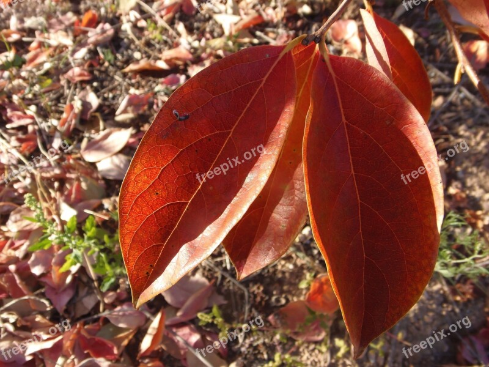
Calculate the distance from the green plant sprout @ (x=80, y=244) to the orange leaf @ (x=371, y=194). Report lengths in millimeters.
~195 millimeters
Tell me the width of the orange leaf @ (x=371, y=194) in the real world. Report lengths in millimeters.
~48 millimeters
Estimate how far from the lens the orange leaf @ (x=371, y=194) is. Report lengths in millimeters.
~196 millimeters
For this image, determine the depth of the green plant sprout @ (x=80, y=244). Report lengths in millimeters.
~322 millimeters
